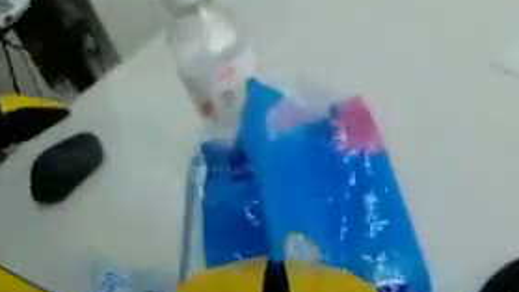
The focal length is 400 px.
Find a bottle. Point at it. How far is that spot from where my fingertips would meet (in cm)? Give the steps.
Where the fingertips would meet: pixel (306, 250), depth ~ 12.8 cm
Bottle: pixel (211, 49), depth ~ 26.3 cm
Ahead = object depth - fingertip depth = 26.3 - 12.8 = 13.5 cm
Right of the fingertips ~ -5.4 cm
Down from the fingertips ~ -8.2 cm
Total distance = sqrt(ahead**2 + right**2 + down**2) = sqrt(13.5**2 + (-5.4)**2 + (-8.2)**2) = 16.7 cm
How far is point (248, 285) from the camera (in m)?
0.095
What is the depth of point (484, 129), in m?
0.298
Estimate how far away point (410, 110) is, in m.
0.338
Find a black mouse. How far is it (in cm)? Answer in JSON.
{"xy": [66, 162], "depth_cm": 36.6}
